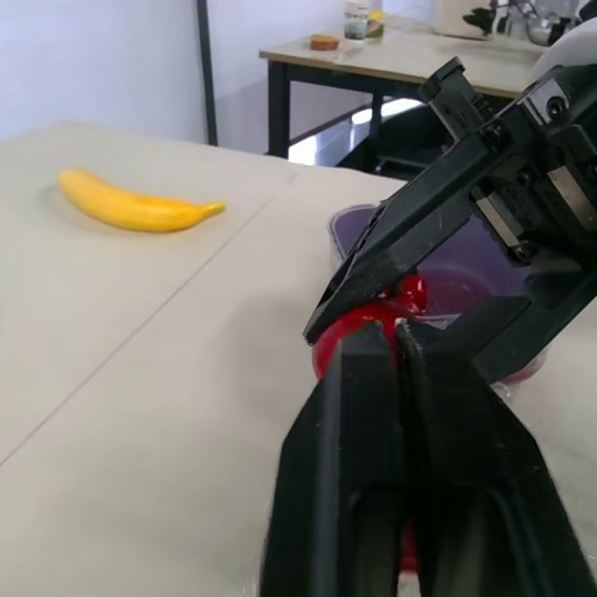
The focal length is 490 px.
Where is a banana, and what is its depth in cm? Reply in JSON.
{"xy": [121, 208], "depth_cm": 46.7}
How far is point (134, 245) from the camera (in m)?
0.457
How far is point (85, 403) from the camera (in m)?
0.304
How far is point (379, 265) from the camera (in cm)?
11.4
